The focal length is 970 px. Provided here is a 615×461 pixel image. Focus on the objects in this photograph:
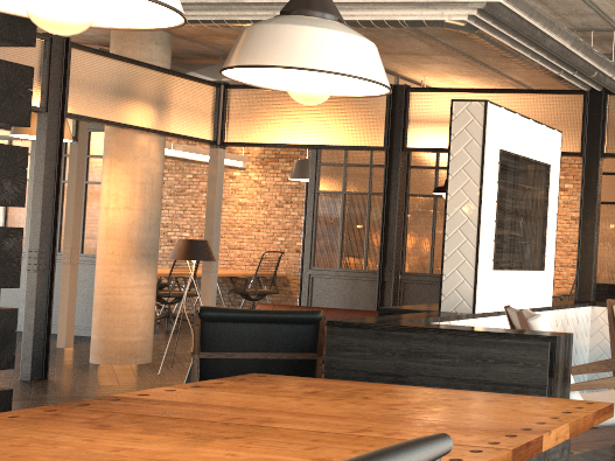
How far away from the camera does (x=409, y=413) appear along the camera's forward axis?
2.47 metres

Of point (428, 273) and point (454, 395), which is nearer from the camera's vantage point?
point (454, 395)

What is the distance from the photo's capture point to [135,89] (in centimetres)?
987

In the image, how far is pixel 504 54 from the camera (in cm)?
764

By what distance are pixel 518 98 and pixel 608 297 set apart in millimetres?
2213

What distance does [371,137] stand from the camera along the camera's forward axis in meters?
9.85

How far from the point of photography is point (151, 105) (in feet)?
32.9

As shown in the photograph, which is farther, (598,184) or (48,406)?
(598,184)

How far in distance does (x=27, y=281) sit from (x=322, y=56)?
7.24 meters

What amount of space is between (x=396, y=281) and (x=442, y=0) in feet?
13.3

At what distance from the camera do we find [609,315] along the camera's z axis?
675 centimetres

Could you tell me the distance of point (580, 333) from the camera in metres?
7.59

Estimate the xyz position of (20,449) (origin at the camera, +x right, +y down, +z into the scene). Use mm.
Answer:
(-484, 403, 2109)

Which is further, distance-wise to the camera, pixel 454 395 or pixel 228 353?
pixel 228 353

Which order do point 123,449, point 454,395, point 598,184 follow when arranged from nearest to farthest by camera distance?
point 123,449 < point 454,395 < point 598,184

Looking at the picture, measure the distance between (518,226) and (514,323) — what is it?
1188 mm

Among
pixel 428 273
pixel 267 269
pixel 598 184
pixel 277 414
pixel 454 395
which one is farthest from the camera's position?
pixel 267 269

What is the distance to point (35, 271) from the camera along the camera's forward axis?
29.7 feet

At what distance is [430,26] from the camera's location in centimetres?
703

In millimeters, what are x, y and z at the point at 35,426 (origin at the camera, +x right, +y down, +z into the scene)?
(-516, 406, 2361)

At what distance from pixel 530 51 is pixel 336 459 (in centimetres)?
593

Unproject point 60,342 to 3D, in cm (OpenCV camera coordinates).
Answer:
(-233, 115, 1163)

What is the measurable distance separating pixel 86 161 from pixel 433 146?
16.2 feet
